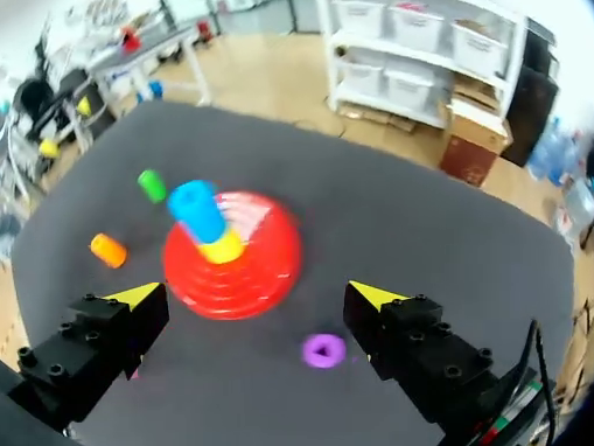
In camera coordinates, the blue cylinder @ 193,207 has a depth of 0.211 m.
The width across the blue cylinder @ 193,207 works out to 0.040 m.
